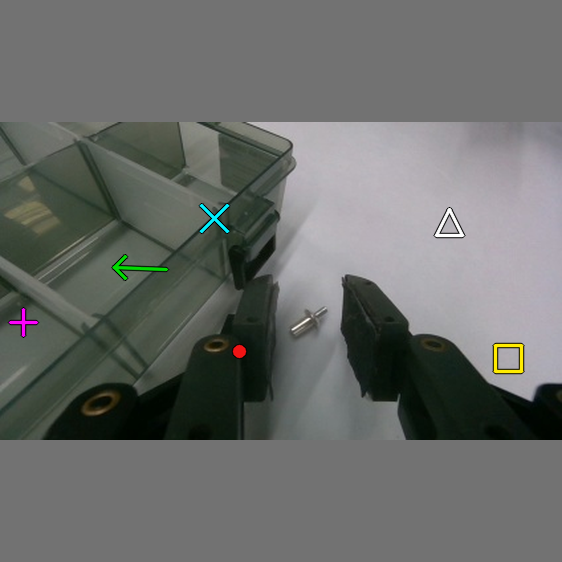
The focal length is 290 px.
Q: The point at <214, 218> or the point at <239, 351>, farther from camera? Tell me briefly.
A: It would be the point at <214, 218>.
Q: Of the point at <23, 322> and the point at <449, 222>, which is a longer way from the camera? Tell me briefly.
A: The point at <449, 222>, by depth.
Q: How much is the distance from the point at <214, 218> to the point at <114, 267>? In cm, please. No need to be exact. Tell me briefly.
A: Roughly 6 centimetres in a straight line.
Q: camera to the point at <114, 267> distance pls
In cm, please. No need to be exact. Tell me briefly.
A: Maybe 12 centimetres.
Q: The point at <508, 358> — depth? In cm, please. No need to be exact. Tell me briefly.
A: Roughly 12 centimetres.
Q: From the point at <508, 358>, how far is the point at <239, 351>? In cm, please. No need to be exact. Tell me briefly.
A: About 12 centimetres apart.
